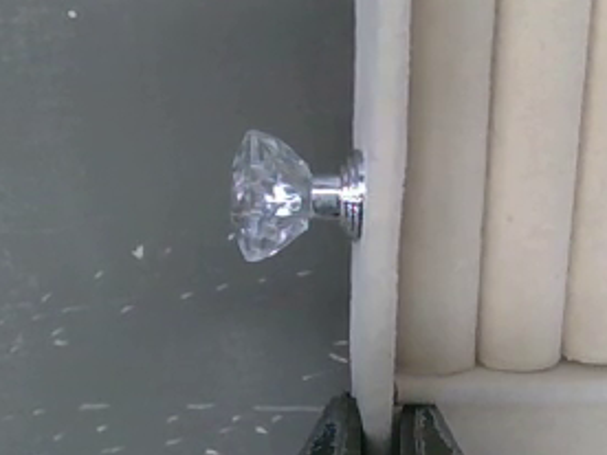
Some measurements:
Operator: i need the depth for pixel (x=385, y=126)
Use a full sentence.
Robot: The z-distance from the camera to pixel (x=385, y=126) is 13.8 centimetres.
Operator: Depth of pixel (x=542, y=12) from the viewer? Use a full sentence.
Robot: Relative to the camera, pixel (x=542, y=12) sits at a depth of 17.3 centimetres.
Operator: distance camera pixel (x=225, y=346)
Use a full sentence.
Robot: Pixel (x=225, y=346) sits 22.1 centimetres from the camera.
Operator: Of pixel (x=7, y=247) and pixel (x=559, y=135), which lies nearer to the camera? Use a full sentence.
Robot: Between pixel (x=7, y=247) and pixel (x=559, y=135), the one more in the foreground is pixel (x=559, y=135).
Operator: Could you work out the distance between pixel (x=423, y=363) and pixel (x=438, y=238)? Use a full sentence.
Robot: A straight line from pixel (x=423, y=363) to pixel (x=438, y=238) would be 2.7 centimetres long.
Operator: At what distance from the camera does pixel (x=438, y=238) appear? Use a full sentence.
Robot: The camera is separated from pixel (x=438, y=238) by 17.9 centimetres.
Operator: How far apart are pixel (x=7, y=247) and pixel (x=542, y=12) in real space, point to point? Use a full sentence.
Robot: The direct distance between pixel (x=7, y=247) and pixel (x=542, y=12) works out to 13.0 centimetres.
